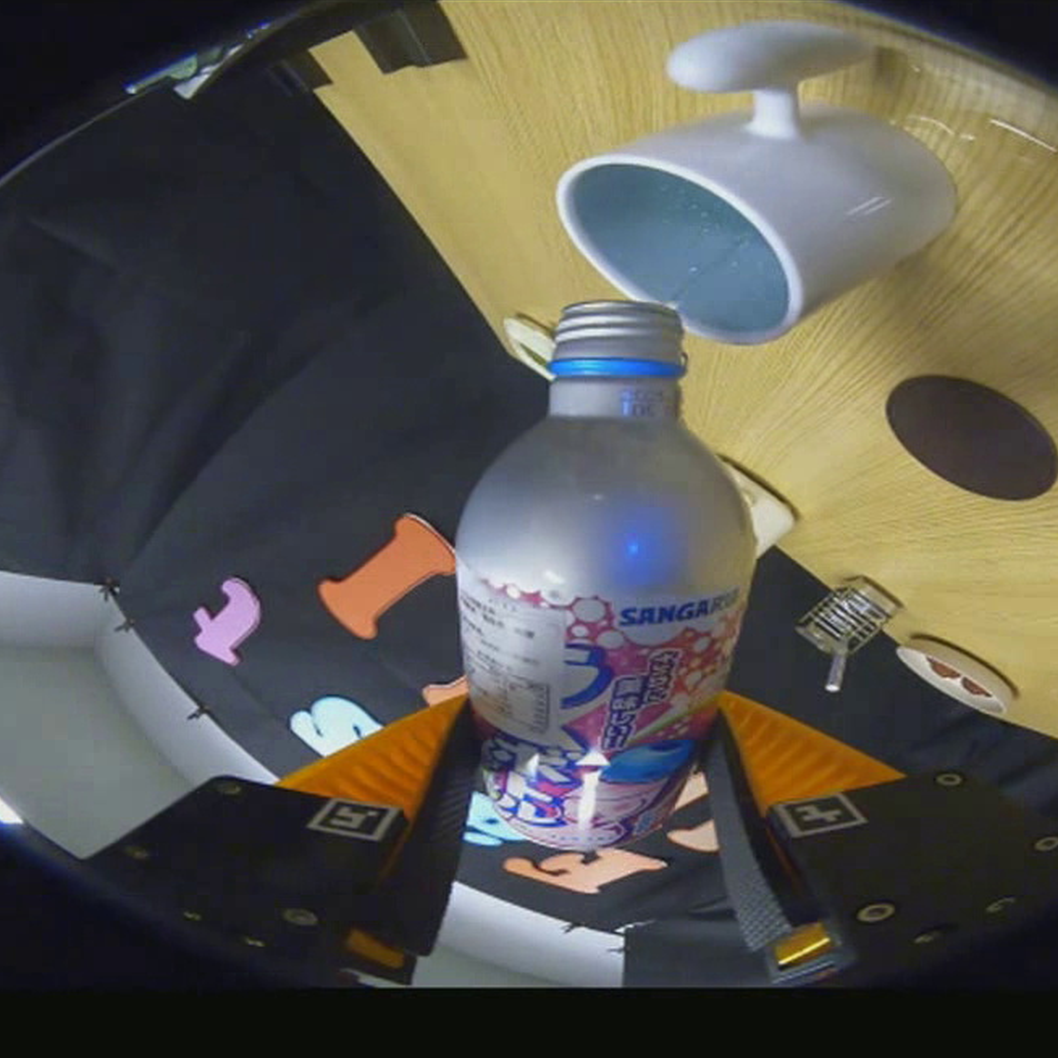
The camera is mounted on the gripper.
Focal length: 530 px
Input: If a hand at the photo's centre reaches for the white cup, does it go right or left?
Output: right
Input: In a vertically flipped version of this photo, is the white cup on the left or right?
Output: right
